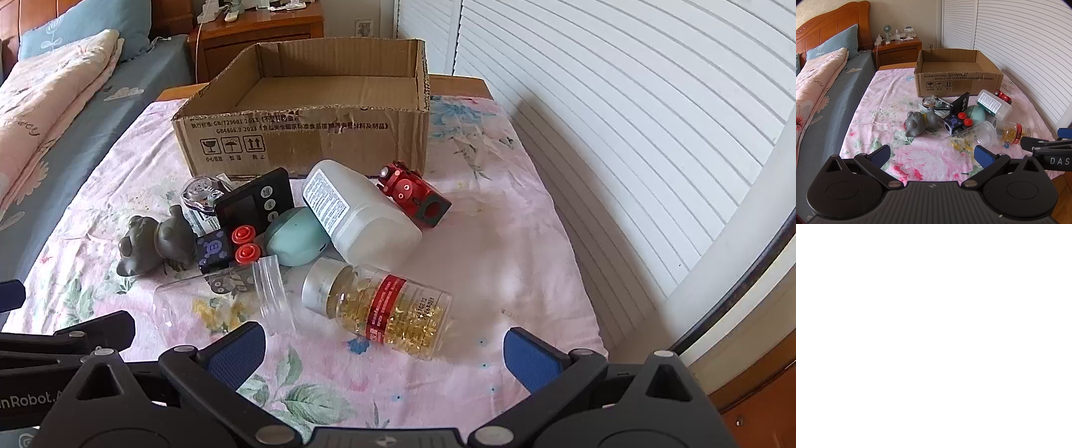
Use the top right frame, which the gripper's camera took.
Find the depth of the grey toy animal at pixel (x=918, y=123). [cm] Roughly 25.3 centimeters from the viewpoint.
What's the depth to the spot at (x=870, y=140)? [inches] 10.4 inches, roughly.
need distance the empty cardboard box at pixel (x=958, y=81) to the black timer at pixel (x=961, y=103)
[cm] It comes to 7.4 centimeters.
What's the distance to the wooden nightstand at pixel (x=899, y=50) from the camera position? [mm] I'd say 1075 millimeters.
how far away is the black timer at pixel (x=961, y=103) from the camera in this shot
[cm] It's 29.2 centimeters away.
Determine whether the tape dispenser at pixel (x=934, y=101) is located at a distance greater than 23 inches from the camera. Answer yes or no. no
